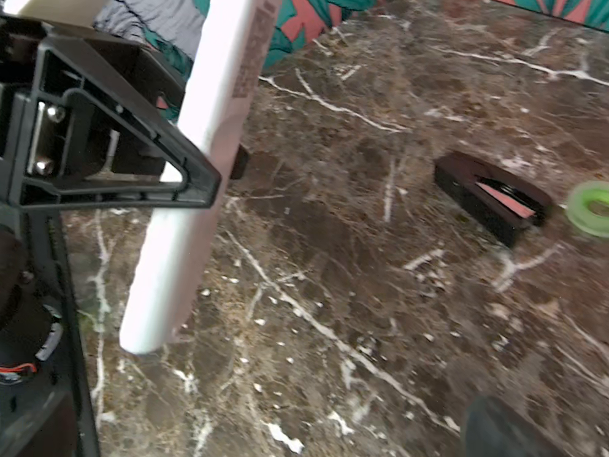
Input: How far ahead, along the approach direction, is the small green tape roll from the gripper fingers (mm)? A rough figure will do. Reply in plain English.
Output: The small green tape roll: 248 millimetres.
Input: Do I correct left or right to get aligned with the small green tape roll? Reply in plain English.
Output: It's right for the small green tape roll.
